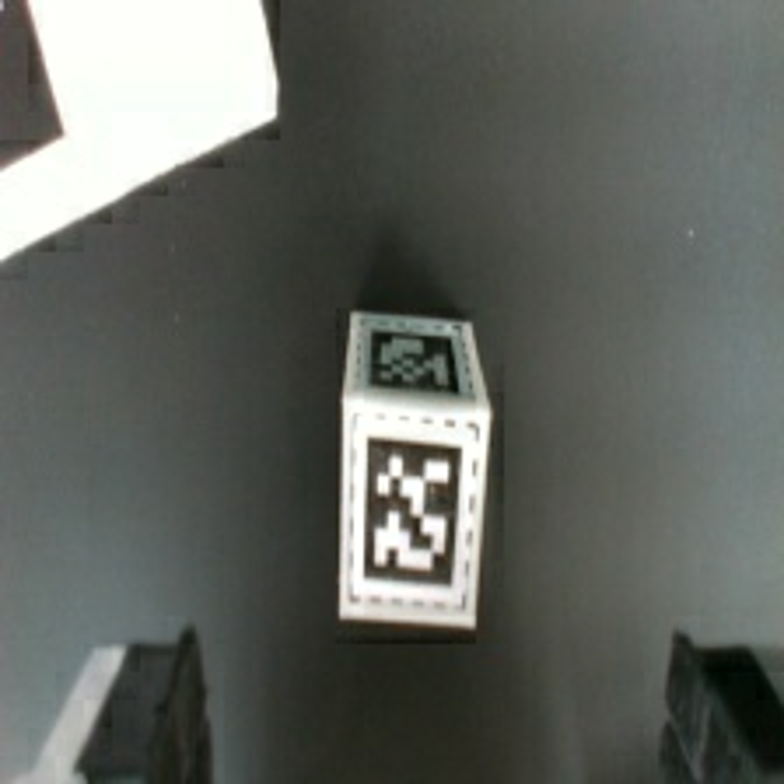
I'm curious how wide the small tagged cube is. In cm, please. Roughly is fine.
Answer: 3
